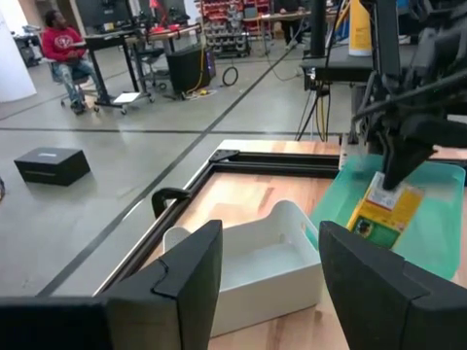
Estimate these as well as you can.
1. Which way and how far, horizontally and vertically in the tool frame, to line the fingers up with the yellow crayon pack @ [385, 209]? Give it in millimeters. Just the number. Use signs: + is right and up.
(178, -125)
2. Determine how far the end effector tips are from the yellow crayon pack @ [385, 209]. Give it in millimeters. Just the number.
354
